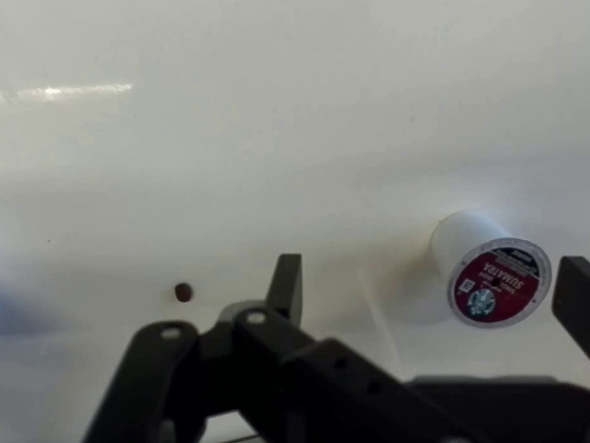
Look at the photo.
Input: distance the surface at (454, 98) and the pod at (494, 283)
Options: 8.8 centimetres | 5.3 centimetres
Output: 8.8 centimetres
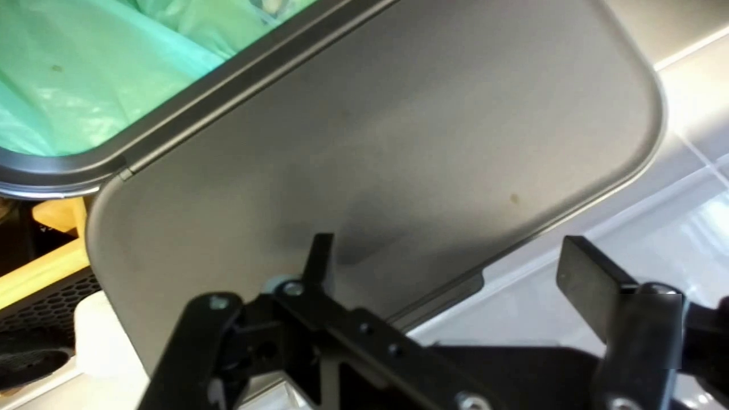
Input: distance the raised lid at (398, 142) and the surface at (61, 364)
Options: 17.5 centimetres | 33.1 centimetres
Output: 33.1 centimetres
